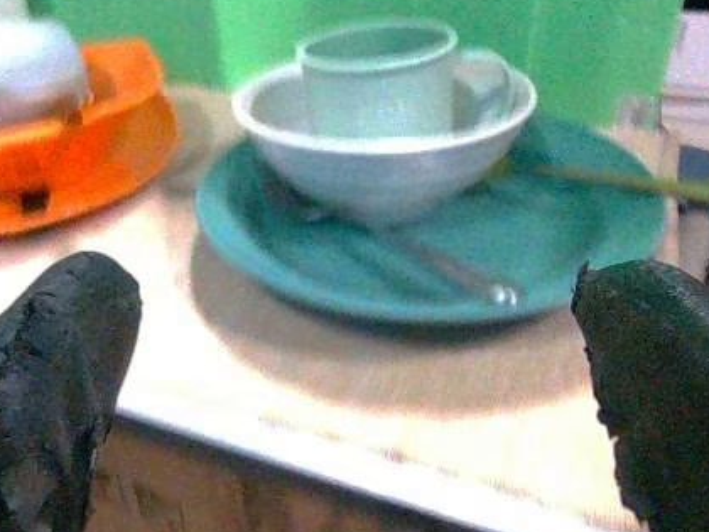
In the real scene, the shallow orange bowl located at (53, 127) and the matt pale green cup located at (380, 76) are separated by 0.17 meters, point to point.
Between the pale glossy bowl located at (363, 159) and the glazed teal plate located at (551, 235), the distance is 0.10 meters.
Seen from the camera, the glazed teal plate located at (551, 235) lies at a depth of 0.32 meters.
